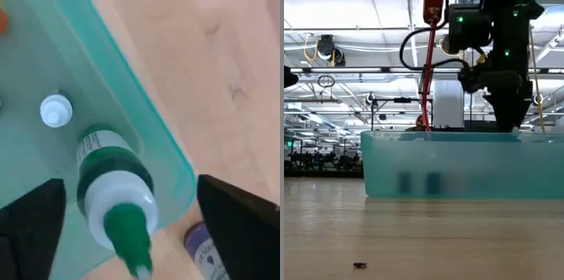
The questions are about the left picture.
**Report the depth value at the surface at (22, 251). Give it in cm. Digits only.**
6.0

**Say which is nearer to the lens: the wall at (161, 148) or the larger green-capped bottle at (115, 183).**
larger green-capped bottle

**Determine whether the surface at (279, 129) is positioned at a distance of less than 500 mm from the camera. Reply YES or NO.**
YES

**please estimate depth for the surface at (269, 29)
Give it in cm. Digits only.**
18.8

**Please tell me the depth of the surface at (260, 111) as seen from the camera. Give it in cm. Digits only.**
20.5

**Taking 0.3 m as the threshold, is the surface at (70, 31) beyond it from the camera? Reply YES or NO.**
NO

